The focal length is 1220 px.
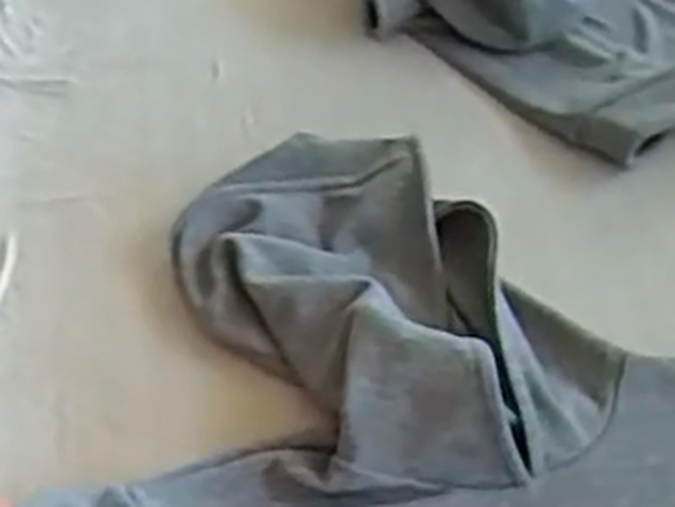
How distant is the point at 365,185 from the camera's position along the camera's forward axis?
726 millimetres

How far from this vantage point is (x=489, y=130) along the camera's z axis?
829mm

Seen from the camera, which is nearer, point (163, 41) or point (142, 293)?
point (142, 293)

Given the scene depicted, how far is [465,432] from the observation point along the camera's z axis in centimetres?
58.2

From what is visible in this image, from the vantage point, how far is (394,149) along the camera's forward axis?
2.412 feet

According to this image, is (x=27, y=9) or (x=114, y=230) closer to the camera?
(x=114, y=230)

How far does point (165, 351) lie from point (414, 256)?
6.04 inches

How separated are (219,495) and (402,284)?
0.17 m

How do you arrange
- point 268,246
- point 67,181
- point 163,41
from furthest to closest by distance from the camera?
point 163,41 → point 67,181 → point 268,246

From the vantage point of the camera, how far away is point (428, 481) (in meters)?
0.58

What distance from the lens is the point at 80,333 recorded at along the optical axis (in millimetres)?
670

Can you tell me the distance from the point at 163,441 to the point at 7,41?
15.24 inches

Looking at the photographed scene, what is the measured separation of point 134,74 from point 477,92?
24.3 centimetres

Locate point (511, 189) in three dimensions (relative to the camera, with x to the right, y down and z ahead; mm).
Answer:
(112, -41, 778)

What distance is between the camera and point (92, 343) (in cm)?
66.4

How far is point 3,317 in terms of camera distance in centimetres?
68.3

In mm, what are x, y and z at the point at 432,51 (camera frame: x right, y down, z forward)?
(70, -148, 897)

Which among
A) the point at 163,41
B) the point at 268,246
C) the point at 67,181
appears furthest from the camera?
the point at 163,41

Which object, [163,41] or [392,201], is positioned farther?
[163,41]

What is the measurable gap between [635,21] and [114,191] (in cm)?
42.3

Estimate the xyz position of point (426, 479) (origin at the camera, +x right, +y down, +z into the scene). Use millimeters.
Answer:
(43, 109, 581)

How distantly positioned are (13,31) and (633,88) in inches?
17.36

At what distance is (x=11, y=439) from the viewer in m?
0.62
